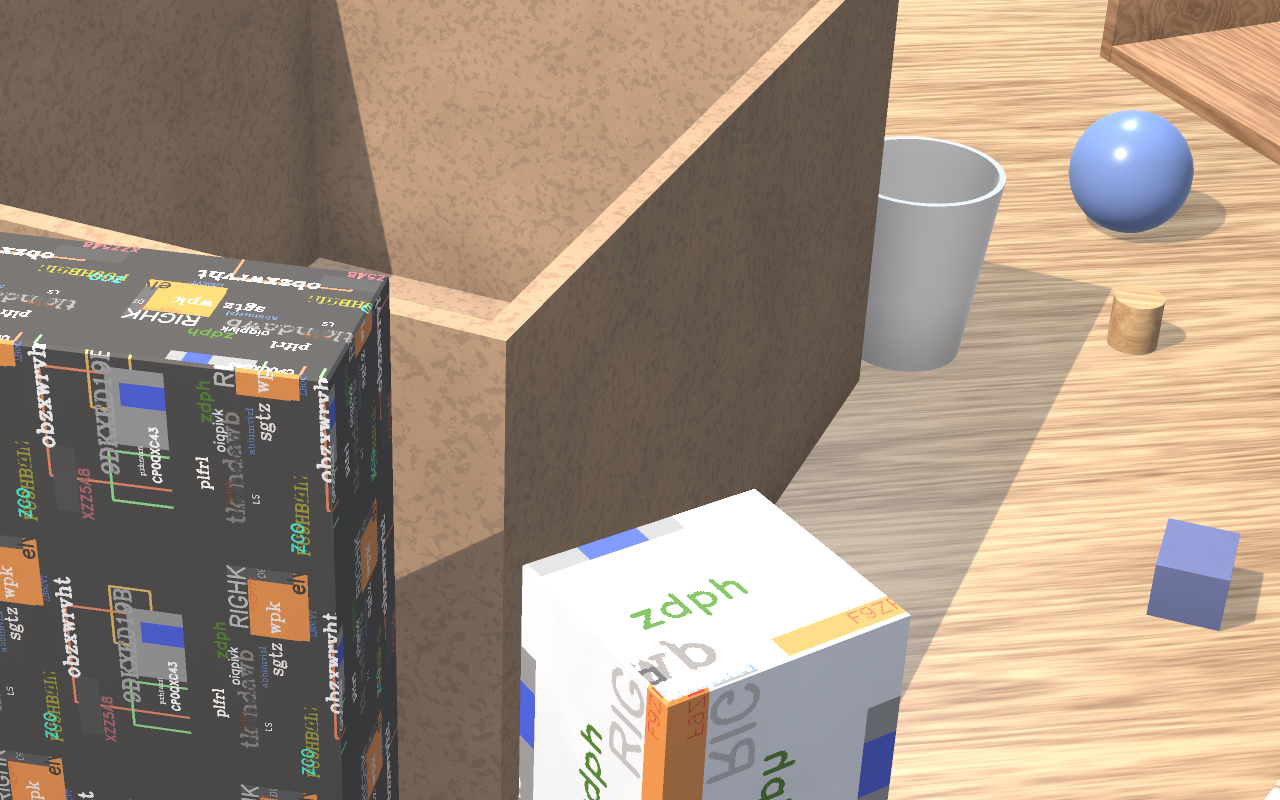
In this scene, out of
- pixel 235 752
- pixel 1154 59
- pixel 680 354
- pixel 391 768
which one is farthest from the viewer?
pixel 1154 59

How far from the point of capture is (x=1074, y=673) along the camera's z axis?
0.879 m

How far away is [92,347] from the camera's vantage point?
0.563 m

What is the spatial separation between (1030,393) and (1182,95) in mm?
396

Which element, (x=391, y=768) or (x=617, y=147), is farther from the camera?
(x=617, y=147)

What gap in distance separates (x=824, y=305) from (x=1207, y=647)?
0.219 meters

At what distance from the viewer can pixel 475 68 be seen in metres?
1.065

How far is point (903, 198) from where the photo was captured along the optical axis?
43.38 inches

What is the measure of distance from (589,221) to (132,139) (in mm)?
228

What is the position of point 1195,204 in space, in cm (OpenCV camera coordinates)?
(31.5, -11.1, 126.2)

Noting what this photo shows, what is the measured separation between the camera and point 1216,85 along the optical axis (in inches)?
54.71

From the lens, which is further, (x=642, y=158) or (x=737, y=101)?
(x=642, y=158)

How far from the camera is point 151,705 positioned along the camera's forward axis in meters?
0.617

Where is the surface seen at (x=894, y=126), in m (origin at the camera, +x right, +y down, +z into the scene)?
(0.153, -0.165, 1.341)

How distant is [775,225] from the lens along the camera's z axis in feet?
2.869

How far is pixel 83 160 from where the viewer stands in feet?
3.069

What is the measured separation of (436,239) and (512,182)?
58mm

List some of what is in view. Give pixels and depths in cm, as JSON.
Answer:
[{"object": "cup", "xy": [927, 250], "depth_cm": 103.9}, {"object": "ball", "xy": [1131, 171], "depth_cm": 118.4}]
